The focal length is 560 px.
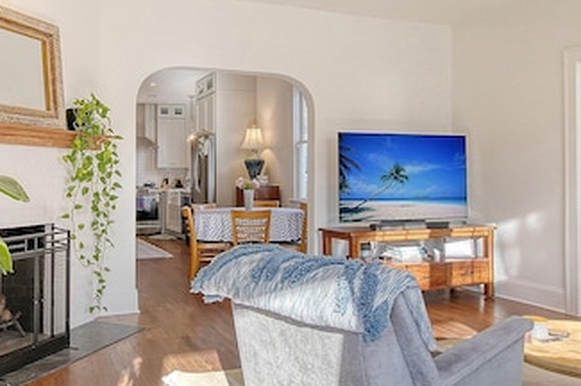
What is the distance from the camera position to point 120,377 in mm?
3172

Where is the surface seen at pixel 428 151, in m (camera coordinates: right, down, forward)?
(1.32, -0.41, 5.69)

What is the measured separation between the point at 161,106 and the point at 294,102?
483cm

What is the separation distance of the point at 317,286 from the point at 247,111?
8.24 metres

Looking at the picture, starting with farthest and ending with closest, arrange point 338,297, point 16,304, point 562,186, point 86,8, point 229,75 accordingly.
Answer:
point 229,75, point 562,186, point 86,8, point 16,304, point 338,297

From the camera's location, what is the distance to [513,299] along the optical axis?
5566 millimetres

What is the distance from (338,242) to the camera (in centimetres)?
554

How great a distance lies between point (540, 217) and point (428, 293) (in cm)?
130

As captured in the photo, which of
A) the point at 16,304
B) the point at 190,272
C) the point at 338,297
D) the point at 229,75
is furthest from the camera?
the point at 229,75

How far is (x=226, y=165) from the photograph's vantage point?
31.2 feet

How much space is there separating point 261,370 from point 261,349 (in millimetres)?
87

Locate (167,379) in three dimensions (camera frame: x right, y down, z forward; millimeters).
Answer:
(-723, 1084, 3178)

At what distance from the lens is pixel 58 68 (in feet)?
12.8

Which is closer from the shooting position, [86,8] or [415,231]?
[86,8]

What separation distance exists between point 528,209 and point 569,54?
140 cm

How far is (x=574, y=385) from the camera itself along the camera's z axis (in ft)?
11.0

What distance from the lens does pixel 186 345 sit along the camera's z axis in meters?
3.88

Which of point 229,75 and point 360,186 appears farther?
point 229,75

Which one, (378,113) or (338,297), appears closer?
(338,297)

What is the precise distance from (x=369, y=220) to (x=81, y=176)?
272 centimetres

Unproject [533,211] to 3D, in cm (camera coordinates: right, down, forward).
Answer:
(218, 17, 541)

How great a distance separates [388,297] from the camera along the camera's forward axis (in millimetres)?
1581

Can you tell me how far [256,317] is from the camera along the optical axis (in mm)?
1975
